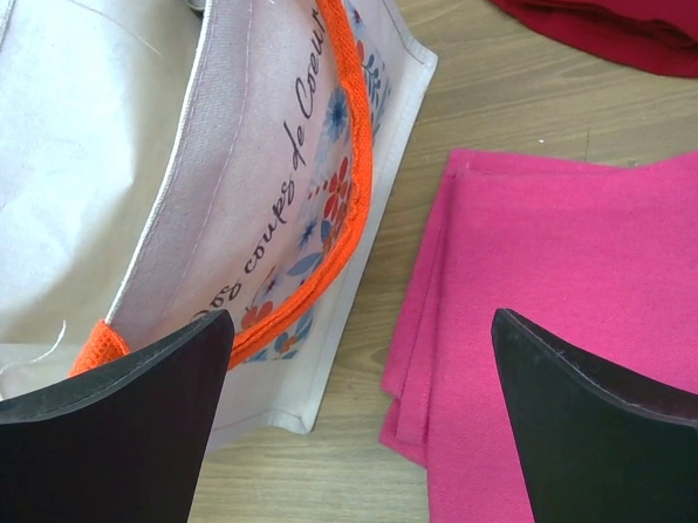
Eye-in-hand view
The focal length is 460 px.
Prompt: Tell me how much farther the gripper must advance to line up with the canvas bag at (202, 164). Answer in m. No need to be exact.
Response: About 0.05 m along the axis.

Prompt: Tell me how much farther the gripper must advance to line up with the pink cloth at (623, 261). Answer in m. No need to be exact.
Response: About 0.11 m along the axis.

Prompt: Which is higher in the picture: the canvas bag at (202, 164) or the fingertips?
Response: The canvas bag at (202, 164) is higher in the picture.

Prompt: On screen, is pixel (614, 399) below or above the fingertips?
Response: Pixel (614, 399) appears below the fingertips in the photo.

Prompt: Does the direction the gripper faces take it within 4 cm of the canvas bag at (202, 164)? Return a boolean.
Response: False

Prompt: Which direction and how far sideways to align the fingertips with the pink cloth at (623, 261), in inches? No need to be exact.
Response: My estimate is 7 in to the right.

